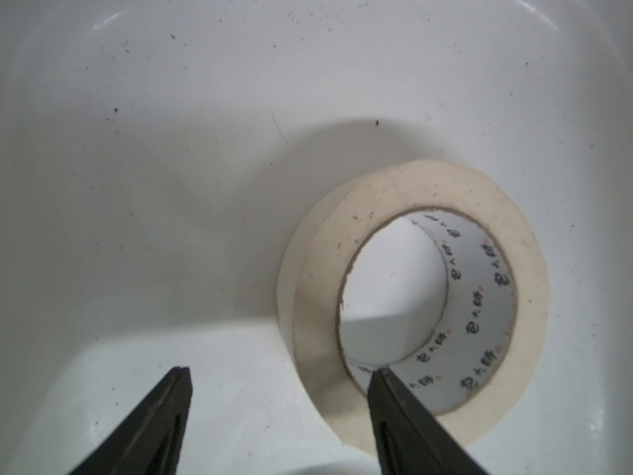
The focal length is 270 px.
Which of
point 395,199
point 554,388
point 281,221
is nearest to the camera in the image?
point 395,199

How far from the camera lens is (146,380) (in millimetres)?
116

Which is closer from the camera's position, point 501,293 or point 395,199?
point 395,199

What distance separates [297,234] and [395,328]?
0.234ft

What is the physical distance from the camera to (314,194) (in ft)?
0.424

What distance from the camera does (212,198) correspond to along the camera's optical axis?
11.7cm

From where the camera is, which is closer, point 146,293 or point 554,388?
point 146,293

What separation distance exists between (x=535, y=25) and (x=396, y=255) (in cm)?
13.8

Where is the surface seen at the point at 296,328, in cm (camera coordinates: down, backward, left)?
(3.0, -9.5, 0.8)

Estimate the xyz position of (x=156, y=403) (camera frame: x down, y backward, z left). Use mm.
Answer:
(44, -70, 45)

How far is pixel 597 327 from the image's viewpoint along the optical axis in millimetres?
180

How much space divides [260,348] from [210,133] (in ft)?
0.321

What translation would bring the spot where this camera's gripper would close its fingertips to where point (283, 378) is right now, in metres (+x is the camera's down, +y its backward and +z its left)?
(0.017, -0.037, 0.005)

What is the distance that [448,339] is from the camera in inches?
5.65

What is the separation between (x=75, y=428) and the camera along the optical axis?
10.9 centimetres

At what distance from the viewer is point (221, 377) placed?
4.91 inches

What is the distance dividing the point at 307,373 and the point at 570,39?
0.210 metres

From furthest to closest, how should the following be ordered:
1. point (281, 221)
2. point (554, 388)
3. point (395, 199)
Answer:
point (554, 388), point (281, 221), point (395, 199)

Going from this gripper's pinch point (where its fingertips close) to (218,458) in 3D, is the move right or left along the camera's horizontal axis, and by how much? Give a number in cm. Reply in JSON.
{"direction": "left", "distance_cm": 3.6}

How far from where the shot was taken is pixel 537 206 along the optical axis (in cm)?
16.5

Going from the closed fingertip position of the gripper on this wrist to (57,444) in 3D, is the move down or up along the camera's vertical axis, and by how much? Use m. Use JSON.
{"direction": "down", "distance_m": 0.039}

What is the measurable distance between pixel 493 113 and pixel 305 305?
14.1 centimetres

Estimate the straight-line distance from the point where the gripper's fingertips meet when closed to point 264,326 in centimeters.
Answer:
3.6

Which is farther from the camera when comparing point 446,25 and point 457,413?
point 446,25

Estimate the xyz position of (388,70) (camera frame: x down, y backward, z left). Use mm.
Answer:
(-78, -135, -34)

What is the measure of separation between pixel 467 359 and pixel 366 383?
1.84 inches

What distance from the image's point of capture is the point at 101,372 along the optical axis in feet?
0.363
